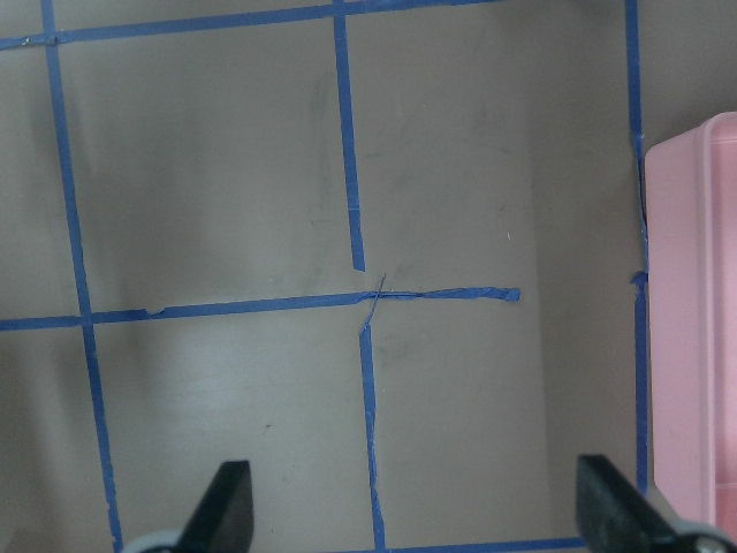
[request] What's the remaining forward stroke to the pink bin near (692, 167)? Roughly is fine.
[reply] about 21 cm
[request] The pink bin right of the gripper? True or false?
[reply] true
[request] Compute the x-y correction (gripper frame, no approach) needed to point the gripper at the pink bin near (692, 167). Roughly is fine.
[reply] right 21 cm and up 11 cm
